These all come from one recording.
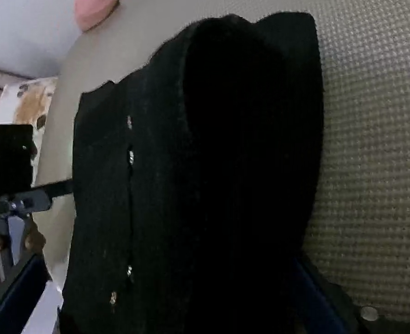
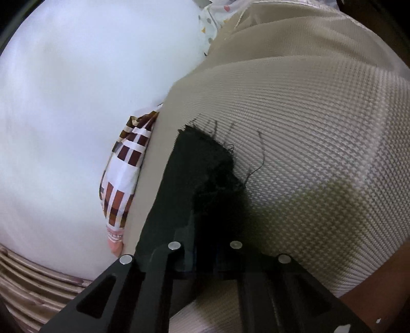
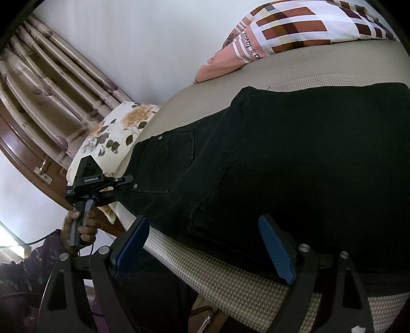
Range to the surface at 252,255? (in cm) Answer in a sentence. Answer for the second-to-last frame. The depth is 6.9 cm.
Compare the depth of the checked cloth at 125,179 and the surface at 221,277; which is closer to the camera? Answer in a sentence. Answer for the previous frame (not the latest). That's the surface at 221,277.
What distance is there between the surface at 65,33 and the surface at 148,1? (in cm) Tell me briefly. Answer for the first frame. Looks like 72.3 cm.
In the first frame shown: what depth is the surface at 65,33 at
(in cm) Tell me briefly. 84.9 cm.
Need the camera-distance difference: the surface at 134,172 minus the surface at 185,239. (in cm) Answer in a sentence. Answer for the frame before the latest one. The surface at 134,172 is farther by 44.2 cm.
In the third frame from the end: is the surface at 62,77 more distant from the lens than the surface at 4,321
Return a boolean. True
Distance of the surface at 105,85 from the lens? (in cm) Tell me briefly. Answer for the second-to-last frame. 48.4 cm.
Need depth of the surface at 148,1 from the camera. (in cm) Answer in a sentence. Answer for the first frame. It's about 31.9 cm away.
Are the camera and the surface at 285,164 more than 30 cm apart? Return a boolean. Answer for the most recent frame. False
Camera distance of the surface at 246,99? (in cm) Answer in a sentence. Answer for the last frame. It's 20.9 cm away.
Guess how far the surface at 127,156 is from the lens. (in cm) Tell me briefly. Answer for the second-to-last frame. 52.3 cm.
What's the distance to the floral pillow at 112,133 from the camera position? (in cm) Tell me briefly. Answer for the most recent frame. 69.1 cm or so.
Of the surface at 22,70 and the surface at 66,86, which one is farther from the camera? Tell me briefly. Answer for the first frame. Looks like the surface at 22,70.
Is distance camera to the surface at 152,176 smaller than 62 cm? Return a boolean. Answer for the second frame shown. True
